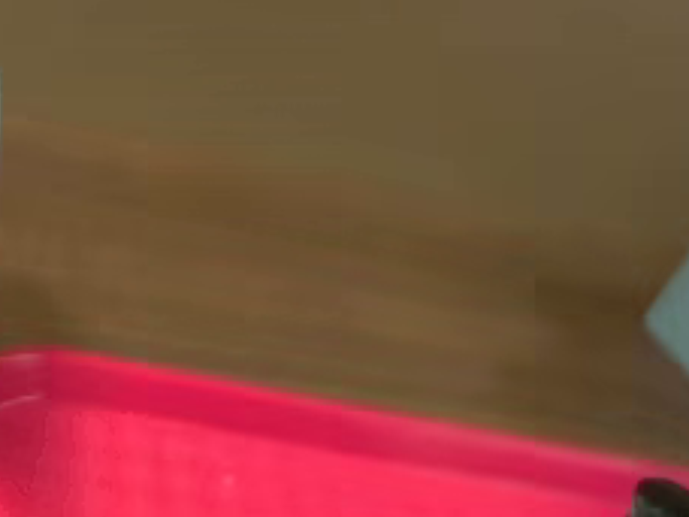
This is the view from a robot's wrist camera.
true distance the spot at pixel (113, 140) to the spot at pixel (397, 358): 0.229 m.
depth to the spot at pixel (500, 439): 0.449 m.
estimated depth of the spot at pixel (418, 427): 0.433 m.
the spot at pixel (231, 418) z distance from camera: 0.403 m.
